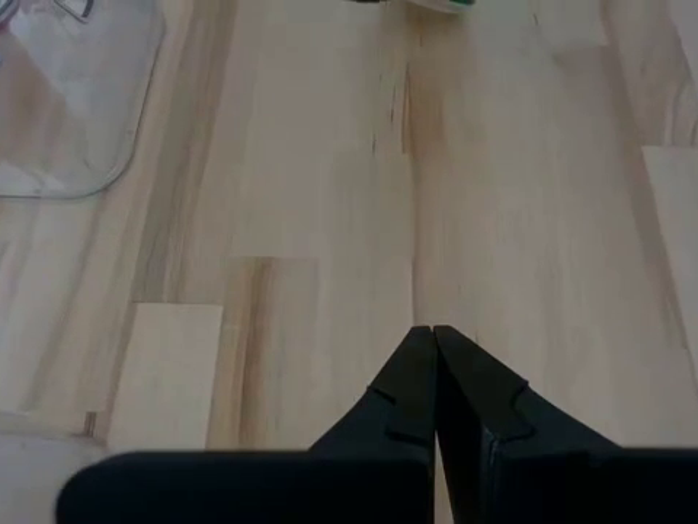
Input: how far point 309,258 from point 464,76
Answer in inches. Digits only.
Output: 6.0
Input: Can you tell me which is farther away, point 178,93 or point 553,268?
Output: point 178,93
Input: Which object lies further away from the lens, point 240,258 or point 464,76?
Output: point 464,76
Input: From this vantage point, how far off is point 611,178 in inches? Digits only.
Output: 10.3
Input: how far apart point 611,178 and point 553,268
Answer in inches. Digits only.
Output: 2.8
